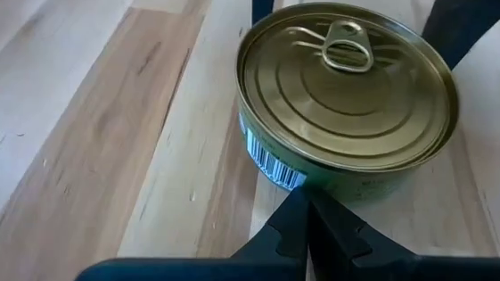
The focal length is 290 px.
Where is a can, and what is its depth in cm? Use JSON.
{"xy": [348, 98], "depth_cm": 10.2}
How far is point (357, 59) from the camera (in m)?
0.11
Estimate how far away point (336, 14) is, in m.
0.12
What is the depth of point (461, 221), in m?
0.12
